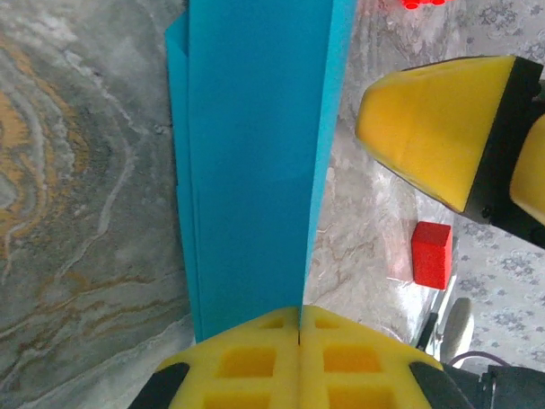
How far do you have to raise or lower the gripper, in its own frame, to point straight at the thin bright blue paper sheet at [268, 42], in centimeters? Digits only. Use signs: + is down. -6.8
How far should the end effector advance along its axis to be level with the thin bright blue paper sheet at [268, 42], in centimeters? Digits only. 1.1
